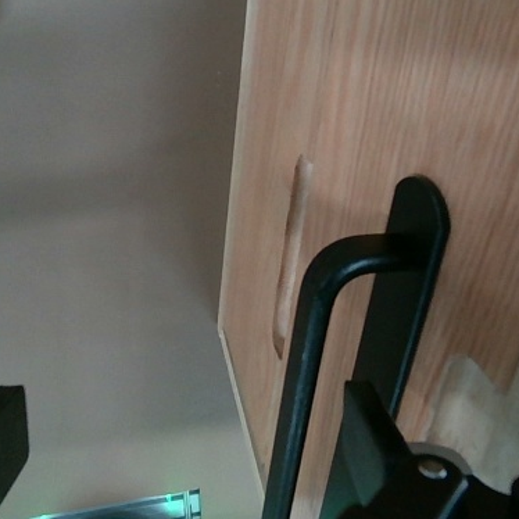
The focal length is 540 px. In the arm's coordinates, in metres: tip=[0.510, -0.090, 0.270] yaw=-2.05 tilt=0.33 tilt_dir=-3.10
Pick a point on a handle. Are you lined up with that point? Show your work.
Handle: pixel (318, 325)
Where the gripper would land: (142, 109)
Offset right in the image ≈ 0.044 m
Offset up in the image ≈ 0.006 m (measured in the arm's xy plane; from this camera angle, the point appears below the landing spot)
Image right, in the arm's axes = (cos(yaw), sin(yaw)) = (cos(-2.05), sin(-2.05)) = (-0.461, -0.887)
Image up, in the arm's axes = (-sin(yaw), cos(yaw)) = (0.887, -0.461)
Move = offset right · image right + offset up · image up = 0.044 · (-0.461, -0.887) + 0.006 · (0.887, -0.461) = (-0.015, -0.042) m
Target = tip + move = (0.510, -0.090) + (-0.015, -0.042) = (0.495, -0.132) m
Distance to move = √((-0.015)² + (-0.042)²) = 0.045 m
Lined up (within 0.02 m)? 0.045 ≥ 0.02, so no
